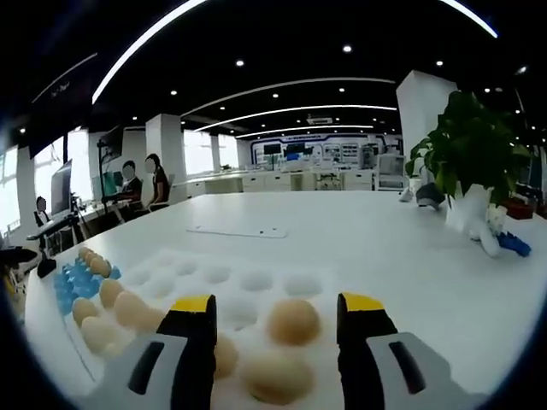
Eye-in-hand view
### I'm trying to figure out how much farther back point [267, 121] is than point [269, 189]. Any idea?
A: 2.79 meters
B: 4.25 meters
A: 2.79 meters

### Is point [167, 196] or is point [313, 236] the farther one from the camera?
A: point [313, 236]
B: point [167, 196]
B: point [167, 196]

### Is point [155, 206] further away from the camera than point [326, 136]?
A: No
B: Yes
A: No

### How far is point [131, 236] from where the picture was taken?
A: 0.68 meters
B: 0.44 meters
B: 0.44 meters

